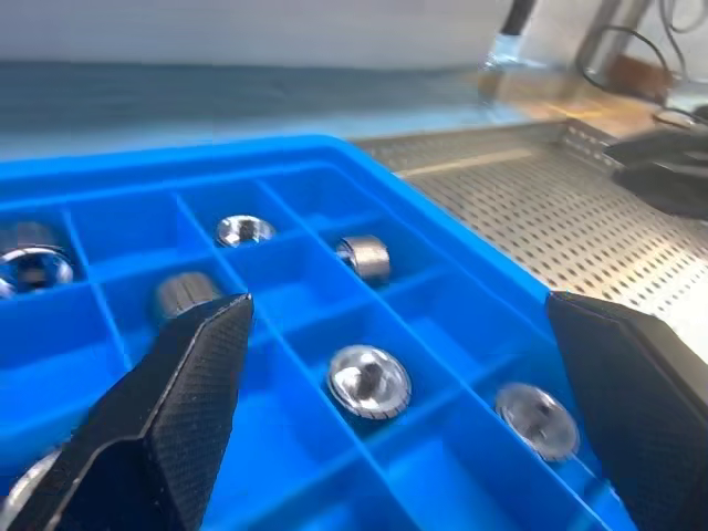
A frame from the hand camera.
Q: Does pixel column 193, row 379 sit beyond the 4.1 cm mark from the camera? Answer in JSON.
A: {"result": true}
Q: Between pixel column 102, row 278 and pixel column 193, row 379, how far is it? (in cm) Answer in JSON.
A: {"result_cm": 12.5}
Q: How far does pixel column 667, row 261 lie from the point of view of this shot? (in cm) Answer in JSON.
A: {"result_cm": 37.7}
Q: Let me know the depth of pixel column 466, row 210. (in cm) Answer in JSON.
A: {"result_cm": 37.9}
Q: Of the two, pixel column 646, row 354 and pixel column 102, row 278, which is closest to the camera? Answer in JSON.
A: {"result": "pixel column 646, row 354"}
